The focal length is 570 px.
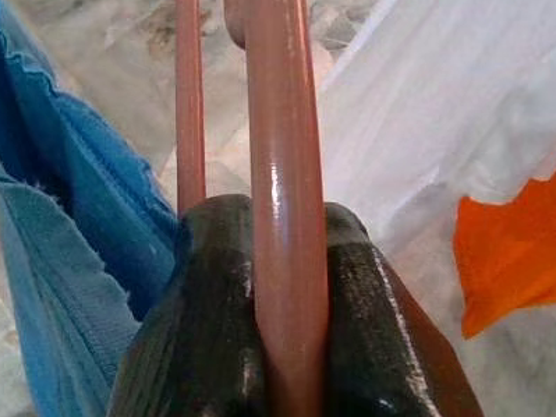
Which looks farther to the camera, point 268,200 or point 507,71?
point 507,71

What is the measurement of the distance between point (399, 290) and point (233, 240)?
0.022 m

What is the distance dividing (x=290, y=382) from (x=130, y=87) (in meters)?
1.071

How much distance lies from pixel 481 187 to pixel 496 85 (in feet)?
0.376

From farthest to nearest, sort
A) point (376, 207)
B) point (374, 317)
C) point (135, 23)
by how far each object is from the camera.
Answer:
point (135, 23), point (376, 207), point (374, 317)

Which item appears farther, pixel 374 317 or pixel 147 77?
pixel 147 77

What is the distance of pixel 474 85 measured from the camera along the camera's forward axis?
2.203 ft

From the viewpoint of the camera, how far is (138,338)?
62 mm

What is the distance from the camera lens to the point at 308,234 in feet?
0.217

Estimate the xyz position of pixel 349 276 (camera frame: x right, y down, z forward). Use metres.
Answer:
(0.008, 0.008, 0.067)

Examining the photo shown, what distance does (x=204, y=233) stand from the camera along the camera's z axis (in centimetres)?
7.6

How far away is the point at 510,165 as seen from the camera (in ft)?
2.044

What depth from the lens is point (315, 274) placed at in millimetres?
65

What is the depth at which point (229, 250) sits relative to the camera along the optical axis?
0.232 ft

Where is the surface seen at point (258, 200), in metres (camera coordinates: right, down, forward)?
(-0.002, -0.001, 0.069)

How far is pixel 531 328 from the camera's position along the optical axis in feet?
3.309
